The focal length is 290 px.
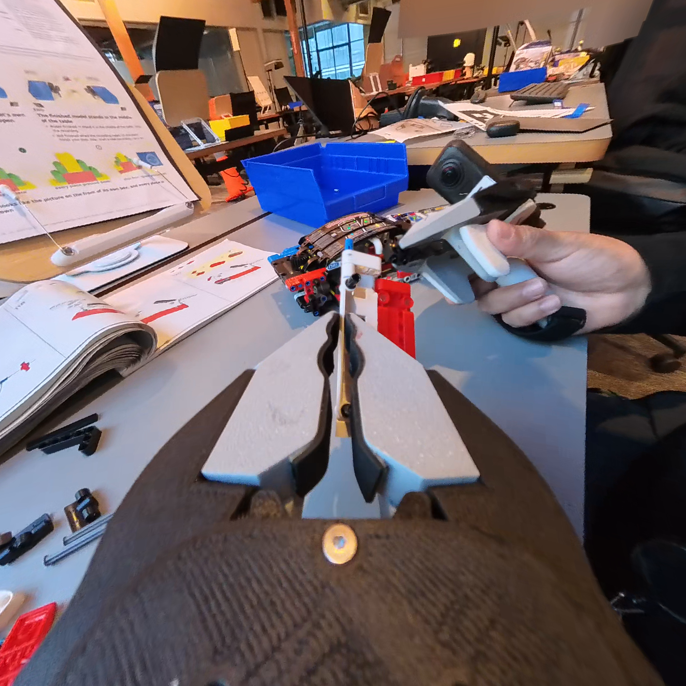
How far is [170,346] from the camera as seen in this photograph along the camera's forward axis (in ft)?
1.020

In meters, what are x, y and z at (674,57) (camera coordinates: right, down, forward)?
(0.955, -0.823, 0.830)

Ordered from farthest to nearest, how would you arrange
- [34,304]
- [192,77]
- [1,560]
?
[192,77]
[34,304]
[1,560]

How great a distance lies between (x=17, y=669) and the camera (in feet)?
0.423

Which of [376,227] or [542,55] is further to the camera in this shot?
[542,55]

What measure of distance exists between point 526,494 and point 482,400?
0.166m

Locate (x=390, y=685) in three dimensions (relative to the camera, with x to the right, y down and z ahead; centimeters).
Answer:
(0.6, 4.4, 3.7)

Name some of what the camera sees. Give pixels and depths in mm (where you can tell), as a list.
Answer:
- half-built model (334, 256)
- table (482, 389): 221 mm
- white-and-tan subassembly (352, 274): 156 mm
- open manual (111, 326): 259 mm

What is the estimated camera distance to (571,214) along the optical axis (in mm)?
449

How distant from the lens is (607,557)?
15.0 centimetres

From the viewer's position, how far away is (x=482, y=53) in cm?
470.6

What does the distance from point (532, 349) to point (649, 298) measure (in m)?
0.086

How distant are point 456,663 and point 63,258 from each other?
50.7cm

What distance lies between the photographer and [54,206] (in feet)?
1.208

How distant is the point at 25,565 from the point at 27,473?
0.244ft

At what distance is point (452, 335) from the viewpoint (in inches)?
10.65

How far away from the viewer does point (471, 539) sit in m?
0.050

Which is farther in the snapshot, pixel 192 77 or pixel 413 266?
pixel 192 77
